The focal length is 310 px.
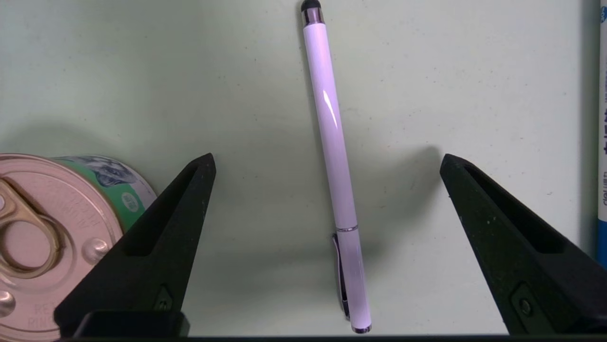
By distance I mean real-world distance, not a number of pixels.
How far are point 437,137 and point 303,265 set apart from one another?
0.08 meters

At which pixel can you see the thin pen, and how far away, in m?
(334,166), 0.126 m

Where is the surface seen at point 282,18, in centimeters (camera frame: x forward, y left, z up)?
(12.4, 0.8, 6.3)

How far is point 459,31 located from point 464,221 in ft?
0.26

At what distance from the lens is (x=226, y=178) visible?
0.13 m

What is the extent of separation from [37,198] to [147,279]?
0.06 m

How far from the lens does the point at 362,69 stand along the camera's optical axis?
127mm

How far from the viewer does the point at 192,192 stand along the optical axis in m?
0.10

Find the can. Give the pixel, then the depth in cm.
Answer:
(52, 237), 9.6 cm

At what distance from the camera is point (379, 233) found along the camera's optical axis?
0.14 m

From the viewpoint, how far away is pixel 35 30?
0.12m

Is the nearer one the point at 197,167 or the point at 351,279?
the point at 197,167

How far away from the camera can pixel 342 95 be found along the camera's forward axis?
12.8 centimetres

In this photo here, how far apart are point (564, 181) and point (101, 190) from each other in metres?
0.18

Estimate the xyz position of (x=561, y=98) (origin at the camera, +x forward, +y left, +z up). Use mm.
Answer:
(129, -111, 32)

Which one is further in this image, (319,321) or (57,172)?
(319,321)

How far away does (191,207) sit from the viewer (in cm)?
9.6

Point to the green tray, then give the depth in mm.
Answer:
(237, 71), 126 mm

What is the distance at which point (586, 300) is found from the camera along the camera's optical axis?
0.206 ft
